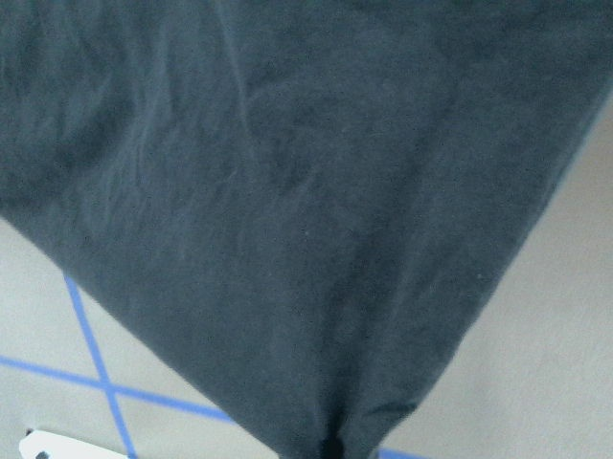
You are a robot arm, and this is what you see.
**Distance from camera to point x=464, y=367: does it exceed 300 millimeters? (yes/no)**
no

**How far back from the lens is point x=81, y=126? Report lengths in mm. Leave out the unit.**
247

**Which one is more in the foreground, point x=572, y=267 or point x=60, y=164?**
point x=572, y=267

